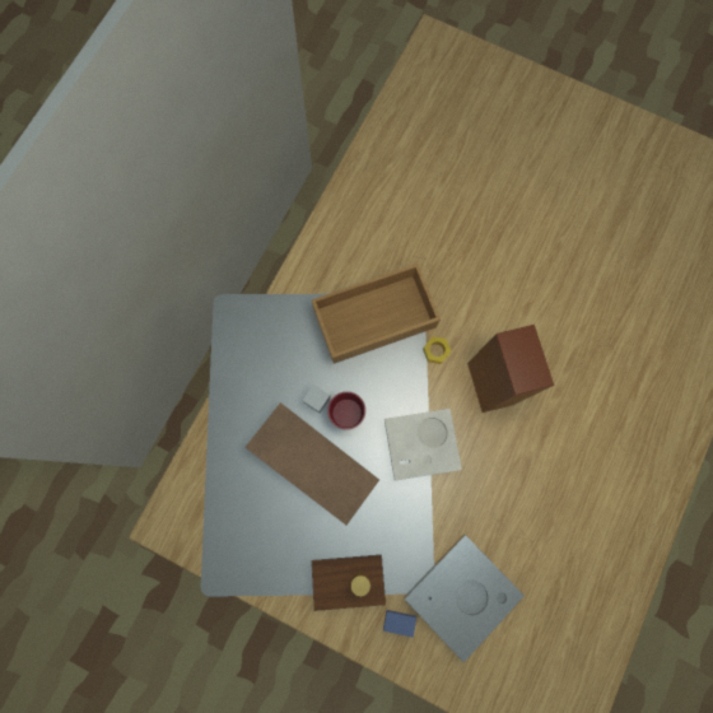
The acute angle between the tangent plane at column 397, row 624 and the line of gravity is 90 deg.
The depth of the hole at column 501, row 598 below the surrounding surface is 0.4 in.
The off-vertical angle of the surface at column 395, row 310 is 90 deg.
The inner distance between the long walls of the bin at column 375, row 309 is 3.5 in.
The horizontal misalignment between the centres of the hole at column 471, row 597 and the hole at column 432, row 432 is 9.7 in.
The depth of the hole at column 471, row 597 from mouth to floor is 0.4 in.
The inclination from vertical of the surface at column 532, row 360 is 90 deg.
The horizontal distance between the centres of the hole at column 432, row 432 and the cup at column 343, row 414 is 5.4 in.
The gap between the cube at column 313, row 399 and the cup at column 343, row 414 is 0.3 in.
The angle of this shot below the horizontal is 78 deg.
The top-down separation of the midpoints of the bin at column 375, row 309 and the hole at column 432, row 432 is 8.2 in.
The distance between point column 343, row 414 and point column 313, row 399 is 2.2 in.
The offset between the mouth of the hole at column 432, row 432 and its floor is 0.5 in.
